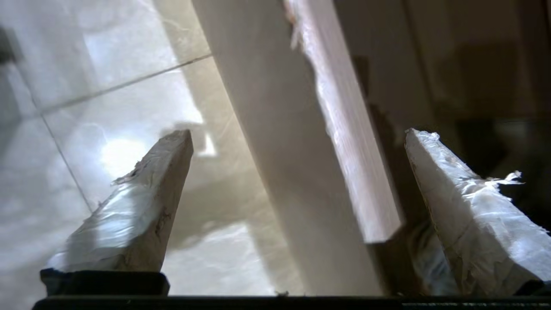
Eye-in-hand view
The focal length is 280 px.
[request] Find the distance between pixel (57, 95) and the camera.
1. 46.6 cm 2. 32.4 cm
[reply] 1
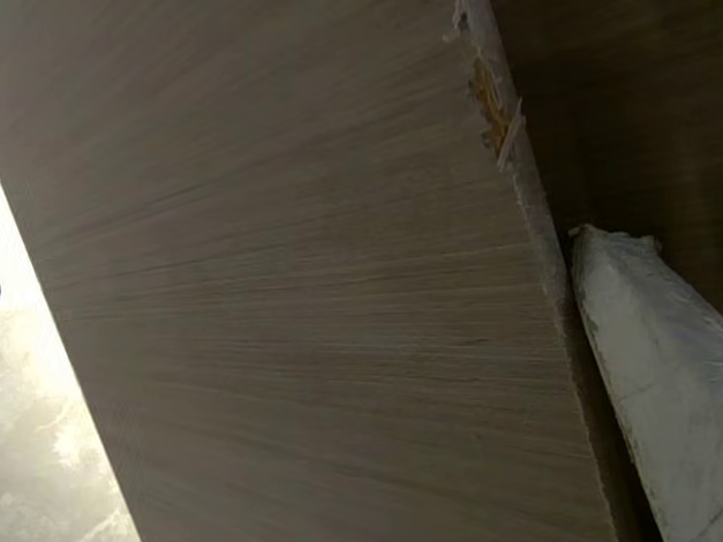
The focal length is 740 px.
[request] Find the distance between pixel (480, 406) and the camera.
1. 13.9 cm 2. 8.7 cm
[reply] 1
